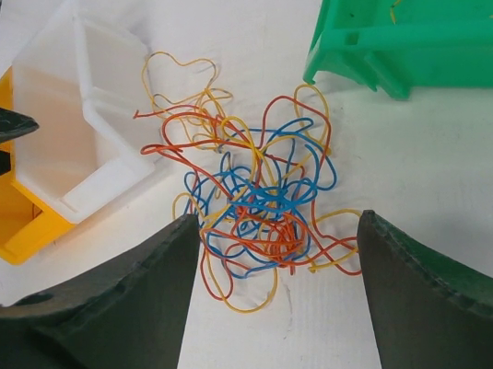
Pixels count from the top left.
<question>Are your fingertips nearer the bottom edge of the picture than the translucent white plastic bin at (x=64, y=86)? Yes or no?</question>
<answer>Yes.</answer>
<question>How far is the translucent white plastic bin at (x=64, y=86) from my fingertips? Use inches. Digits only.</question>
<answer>15.6</answer>
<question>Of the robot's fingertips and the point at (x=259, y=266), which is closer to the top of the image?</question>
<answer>The robot's fingertips.</answer>
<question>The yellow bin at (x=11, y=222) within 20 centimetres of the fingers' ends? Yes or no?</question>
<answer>No.</answer>
